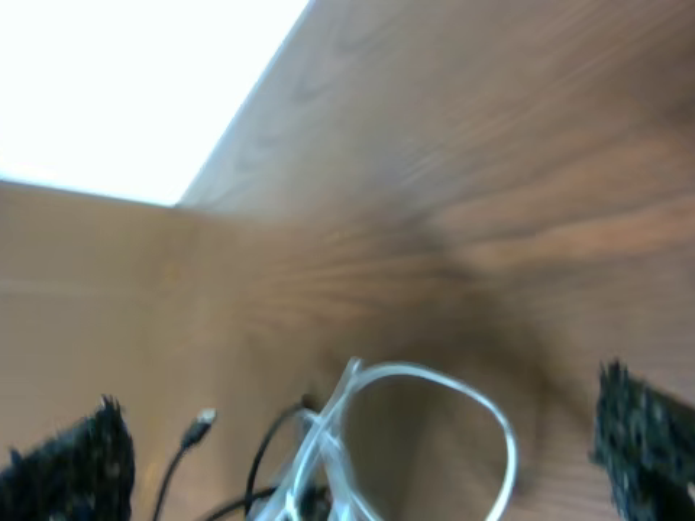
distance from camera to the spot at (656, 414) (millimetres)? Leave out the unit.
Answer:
74
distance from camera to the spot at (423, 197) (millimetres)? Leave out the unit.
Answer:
286
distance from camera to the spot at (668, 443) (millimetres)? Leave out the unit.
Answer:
70
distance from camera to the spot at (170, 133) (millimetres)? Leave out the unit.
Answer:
779
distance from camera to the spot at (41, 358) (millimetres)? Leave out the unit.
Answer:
913
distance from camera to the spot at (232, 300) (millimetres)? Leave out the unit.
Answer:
617
